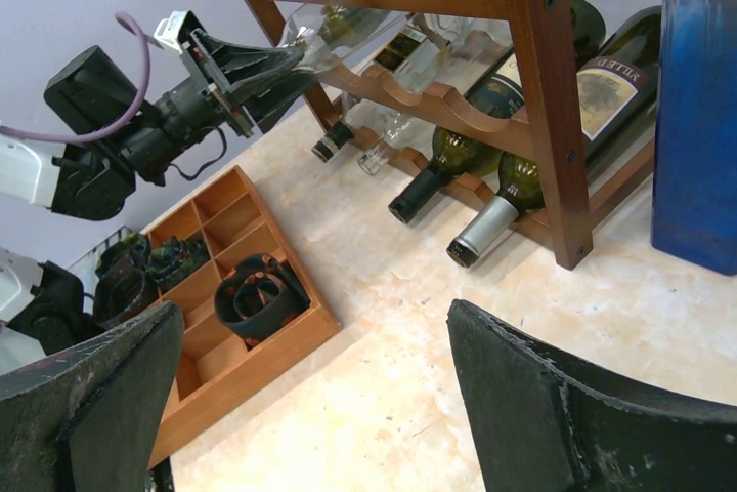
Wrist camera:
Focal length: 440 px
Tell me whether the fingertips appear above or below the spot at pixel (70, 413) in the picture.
above
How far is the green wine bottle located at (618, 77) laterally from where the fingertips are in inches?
right 10.1
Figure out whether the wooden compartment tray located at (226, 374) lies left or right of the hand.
left
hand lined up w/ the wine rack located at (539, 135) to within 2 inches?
no
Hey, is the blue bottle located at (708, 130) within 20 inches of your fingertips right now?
yes
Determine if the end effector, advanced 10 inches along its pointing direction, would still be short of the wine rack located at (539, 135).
no
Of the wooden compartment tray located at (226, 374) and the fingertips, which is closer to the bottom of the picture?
the wooden compartment tray located at (226, 374)
